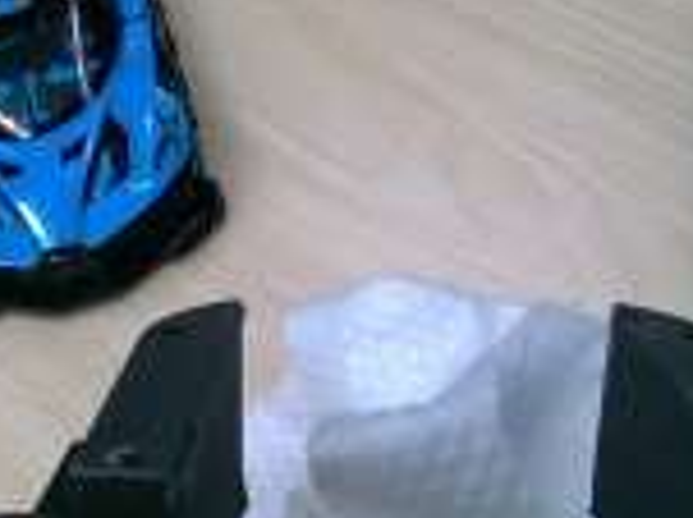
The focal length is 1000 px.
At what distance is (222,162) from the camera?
0.232 metres

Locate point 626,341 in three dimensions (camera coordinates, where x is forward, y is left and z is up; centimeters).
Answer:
(9.6, -2.7, -0.8)

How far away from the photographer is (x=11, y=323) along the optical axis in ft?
0.685

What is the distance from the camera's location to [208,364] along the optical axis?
9.0 cm

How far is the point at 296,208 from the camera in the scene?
0.721 ft

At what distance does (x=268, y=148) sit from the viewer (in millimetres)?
233

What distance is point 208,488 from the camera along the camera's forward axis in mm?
80

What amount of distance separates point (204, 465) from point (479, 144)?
0.516ft

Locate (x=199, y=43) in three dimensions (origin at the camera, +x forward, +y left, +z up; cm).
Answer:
(26.1, 3.8, 5.6)

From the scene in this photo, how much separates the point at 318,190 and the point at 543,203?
0.160 feet

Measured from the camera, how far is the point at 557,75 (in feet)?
0.774

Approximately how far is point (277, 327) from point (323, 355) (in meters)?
0.025

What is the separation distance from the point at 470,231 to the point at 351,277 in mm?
27

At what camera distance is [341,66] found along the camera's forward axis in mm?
248

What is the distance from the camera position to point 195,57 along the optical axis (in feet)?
0.845

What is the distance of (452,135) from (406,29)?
4.0 centimetres

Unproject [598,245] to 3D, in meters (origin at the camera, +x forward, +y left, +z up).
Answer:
(0.202, -0.051, 0.003)
